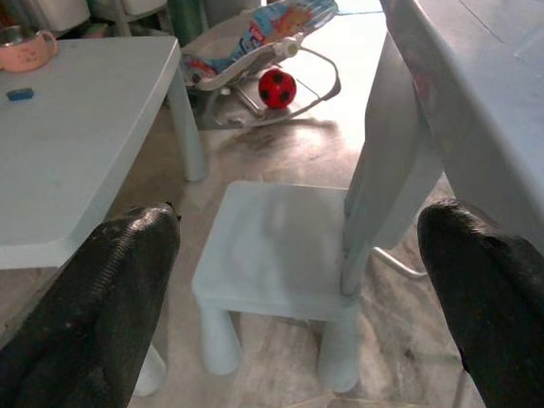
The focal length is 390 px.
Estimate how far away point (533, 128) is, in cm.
15.6
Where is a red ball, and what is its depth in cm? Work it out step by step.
Position in the image: (277, 86)
Endpoints: (277, 69), (277, 108)
Span in pixels = 108 - 69 = 39 px
Physical span ~ 14.2 cm
Distance = focal length * physical span / span in pixels = 390 * 14.2 / 39 = 142.0 cm
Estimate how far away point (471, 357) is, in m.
0.078
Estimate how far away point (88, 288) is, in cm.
6.2
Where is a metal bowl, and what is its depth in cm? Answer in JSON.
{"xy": [10, 36], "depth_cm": 87.6}
